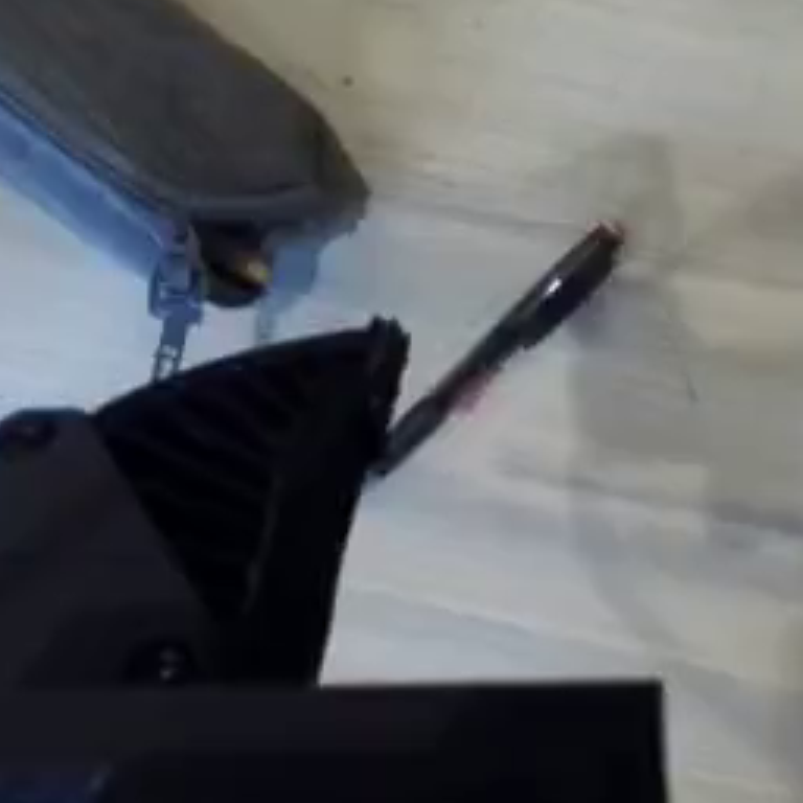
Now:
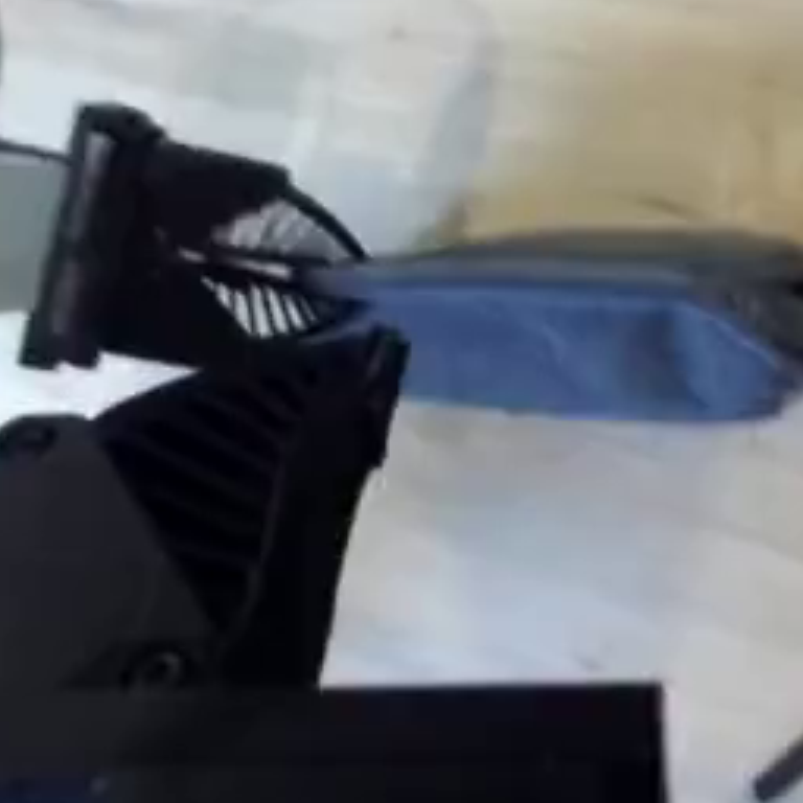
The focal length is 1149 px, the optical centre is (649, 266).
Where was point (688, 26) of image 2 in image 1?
out of view
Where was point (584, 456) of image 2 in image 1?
hidden
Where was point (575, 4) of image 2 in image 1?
out of view
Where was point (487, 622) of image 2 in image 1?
[27, 322]
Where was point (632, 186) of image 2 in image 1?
out of view
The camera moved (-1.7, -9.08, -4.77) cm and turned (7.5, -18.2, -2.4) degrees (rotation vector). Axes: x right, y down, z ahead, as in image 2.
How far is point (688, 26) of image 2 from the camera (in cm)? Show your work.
Match in image 1: out of view, so can't triangulate
Depth ~ 53.9 cm
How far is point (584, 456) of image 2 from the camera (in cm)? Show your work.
Match in image 1: hidden, so can't triangulate
Depth ~ 53.2 cm
